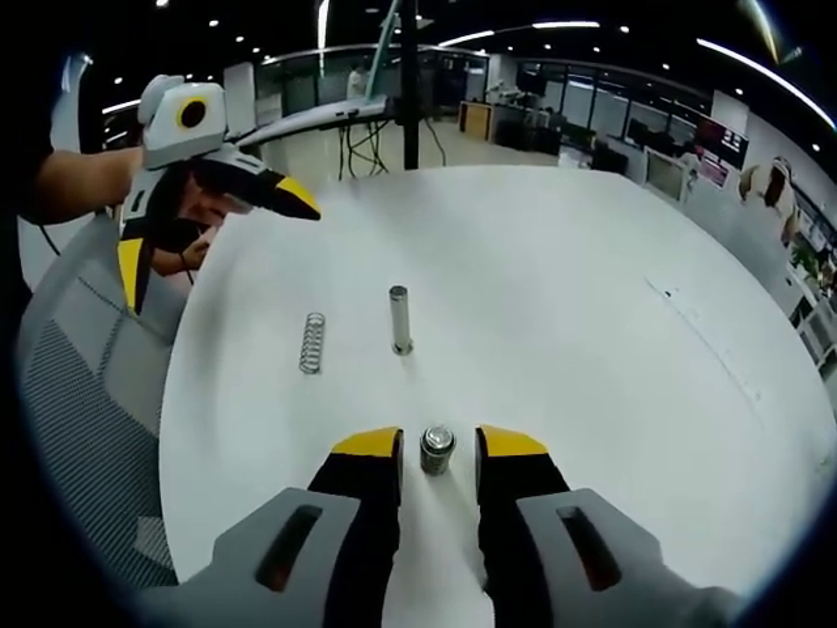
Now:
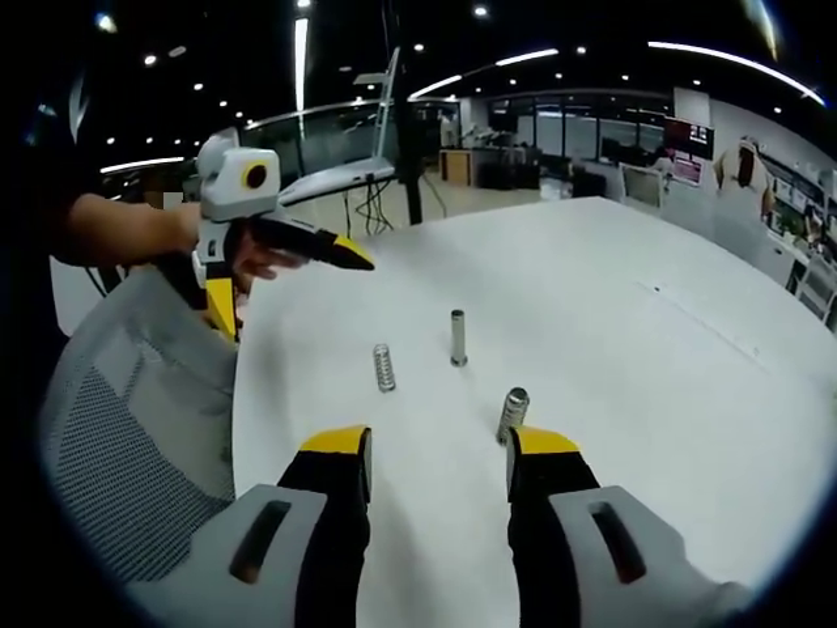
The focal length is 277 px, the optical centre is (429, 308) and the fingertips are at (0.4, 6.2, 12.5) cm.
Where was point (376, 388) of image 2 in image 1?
[299, 368]
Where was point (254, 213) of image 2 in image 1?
[194, 155]
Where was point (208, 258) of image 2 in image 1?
[130, 214]
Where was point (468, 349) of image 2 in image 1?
[414, 334]
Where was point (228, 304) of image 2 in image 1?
[132, 268]
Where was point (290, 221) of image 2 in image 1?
[235, 161]
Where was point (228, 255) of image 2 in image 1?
[157, 206]
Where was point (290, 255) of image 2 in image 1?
[235, 200]
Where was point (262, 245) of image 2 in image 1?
[206, 189]
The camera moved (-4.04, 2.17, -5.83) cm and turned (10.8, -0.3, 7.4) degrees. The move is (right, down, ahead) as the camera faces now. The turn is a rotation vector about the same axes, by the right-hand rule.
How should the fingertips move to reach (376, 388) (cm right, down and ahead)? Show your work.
Match in image 1: (299, 368)
Lens distortion: too large to triangulate
Estimated depth: about 24.3 cm
Right of the camera: about -4.8 cm
Down from the camera: about 7.3 cm
From the fingertips = (right, down, depth) - fingertips = (-4.8, 7.3, 24.3) - (0.4, 6.2, 12.5) = (-5.2, 1.1, 11.8) cm
Between the fingers? no
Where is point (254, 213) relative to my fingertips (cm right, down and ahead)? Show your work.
Match in image 1: (194, 155)
Lens distortion: too large to triangulate
Estimated depth: about 22.5 cm
Right of the camera: about -17.5 cm
Down from the camera: about -9.5 cm
From the fingertips = (right, down, depth) - fingertips = (-17.5, -9.5, 22.5) - (0.4, 6.2, 12.5) = (-17.9, -15.7, 10.0) cm
Between the fingers? no
